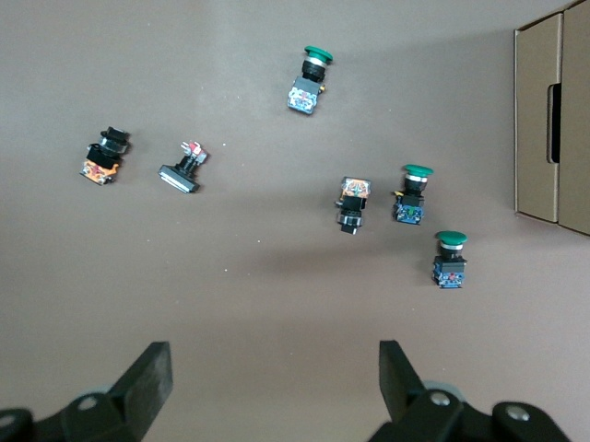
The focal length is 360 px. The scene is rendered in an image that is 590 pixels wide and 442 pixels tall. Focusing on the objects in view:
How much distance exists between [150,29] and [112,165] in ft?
0.608

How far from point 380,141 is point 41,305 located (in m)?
0.568

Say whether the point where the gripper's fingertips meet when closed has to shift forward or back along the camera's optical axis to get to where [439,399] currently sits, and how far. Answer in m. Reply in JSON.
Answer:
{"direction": "back", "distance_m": 0.061}

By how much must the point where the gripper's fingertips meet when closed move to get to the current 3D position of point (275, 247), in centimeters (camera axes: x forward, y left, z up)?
(36.0, 2.2, 2.3)

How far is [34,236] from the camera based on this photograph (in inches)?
20.66

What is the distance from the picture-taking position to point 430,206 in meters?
0.507

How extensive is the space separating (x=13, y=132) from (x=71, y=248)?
0.178m

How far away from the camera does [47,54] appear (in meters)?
0.468

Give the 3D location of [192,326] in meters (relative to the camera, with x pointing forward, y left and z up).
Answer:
(0.554, 0.164, -0.162)

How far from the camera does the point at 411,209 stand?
1.577ft

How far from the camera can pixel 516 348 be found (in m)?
0.556

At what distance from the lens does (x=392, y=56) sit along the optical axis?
463 millimetres

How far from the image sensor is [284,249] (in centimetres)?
52.4

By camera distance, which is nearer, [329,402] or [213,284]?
[213,284]

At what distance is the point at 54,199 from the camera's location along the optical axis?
20.15 inches

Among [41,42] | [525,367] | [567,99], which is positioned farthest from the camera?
[525,367]

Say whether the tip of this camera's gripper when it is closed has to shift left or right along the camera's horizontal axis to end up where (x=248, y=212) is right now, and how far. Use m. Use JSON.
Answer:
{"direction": "left", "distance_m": 0.059}

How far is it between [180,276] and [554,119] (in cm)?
52.8

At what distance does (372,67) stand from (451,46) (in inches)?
4.09

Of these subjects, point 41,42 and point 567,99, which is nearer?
point 567,99

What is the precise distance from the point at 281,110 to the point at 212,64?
0.108 m

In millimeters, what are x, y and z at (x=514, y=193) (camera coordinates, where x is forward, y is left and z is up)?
(500, -307, 40)

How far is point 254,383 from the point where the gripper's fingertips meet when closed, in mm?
463

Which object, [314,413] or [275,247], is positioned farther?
[314,413]

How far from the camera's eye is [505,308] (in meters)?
0.540

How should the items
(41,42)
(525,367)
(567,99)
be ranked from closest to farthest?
(567,99)
(41,42)
(525,367)

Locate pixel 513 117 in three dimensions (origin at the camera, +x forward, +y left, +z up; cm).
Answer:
(47.7, -29.1, 14.2)
